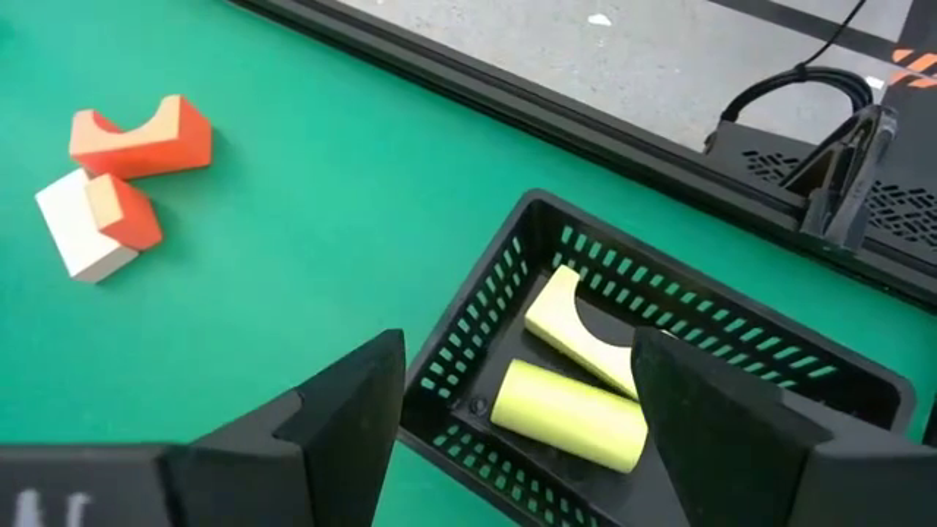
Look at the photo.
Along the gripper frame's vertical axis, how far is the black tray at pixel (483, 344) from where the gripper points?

0.057 metres down

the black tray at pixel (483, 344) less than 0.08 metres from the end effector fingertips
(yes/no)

No

